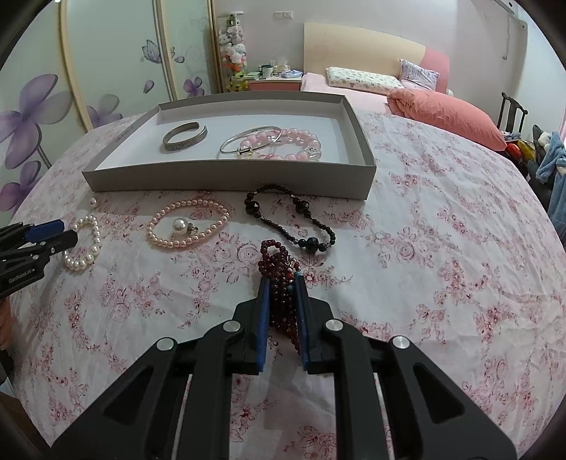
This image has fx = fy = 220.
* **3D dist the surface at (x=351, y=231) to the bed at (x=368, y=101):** 145.6 cm
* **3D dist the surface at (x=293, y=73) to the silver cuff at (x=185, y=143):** 193.9 cm
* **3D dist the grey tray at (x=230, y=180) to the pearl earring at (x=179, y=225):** 5.5 cm
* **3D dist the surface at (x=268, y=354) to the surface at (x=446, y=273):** 13.7 cm
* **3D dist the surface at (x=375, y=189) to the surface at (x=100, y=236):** 26.8 cm
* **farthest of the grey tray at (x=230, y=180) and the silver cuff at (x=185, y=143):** the silver cuff
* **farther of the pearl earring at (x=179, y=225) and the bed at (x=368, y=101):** the bed
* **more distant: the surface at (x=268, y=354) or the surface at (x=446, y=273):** the surface at (x=446, y=273)
